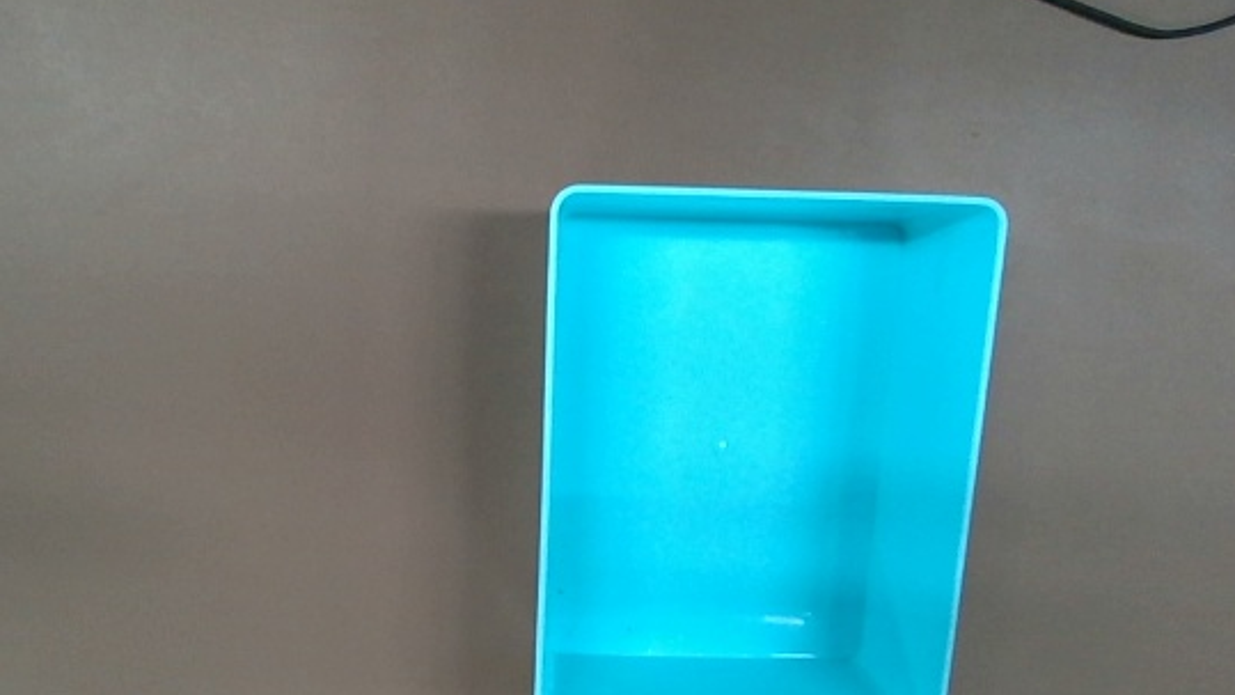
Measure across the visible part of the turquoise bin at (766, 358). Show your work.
Physical span ≈ 25.3 cm
Edge pixels: (544, 464), (975, 478)
Span in pixels = √((975 - 544)² + (478 - 464)²) = 431 px
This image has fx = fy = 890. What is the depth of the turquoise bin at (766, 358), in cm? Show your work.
Depth = focal length × physical span / span in pixels = 890 × 25.3 / 431 = 52.2 cm
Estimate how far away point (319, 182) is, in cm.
55.0
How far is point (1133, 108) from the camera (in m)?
0.55
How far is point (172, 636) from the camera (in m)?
0.60
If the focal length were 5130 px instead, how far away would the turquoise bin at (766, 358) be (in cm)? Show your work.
Depth = focal length × physical span / span in pixels = 5130 × 25.3 / 431 = 301.1 cm
